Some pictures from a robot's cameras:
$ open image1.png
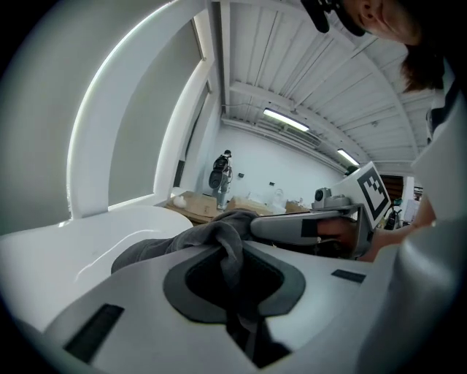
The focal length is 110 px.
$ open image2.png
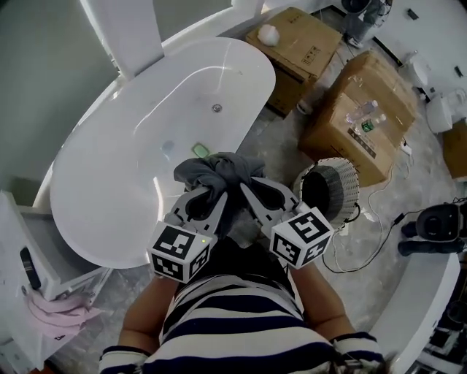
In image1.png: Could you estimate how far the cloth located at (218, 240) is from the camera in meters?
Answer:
0.10
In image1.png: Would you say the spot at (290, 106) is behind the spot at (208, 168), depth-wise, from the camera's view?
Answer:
No.
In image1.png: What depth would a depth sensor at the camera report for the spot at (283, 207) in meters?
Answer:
3.60
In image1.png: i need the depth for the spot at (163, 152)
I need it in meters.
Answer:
1.22
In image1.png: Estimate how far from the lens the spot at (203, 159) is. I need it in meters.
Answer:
2.53
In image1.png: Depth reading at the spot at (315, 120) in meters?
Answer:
1.89
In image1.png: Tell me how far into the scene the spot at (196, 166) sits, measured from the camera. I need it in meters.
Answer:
2.15
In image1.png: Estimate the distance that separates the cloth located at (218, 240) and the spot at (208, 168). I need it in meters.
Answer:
3.24
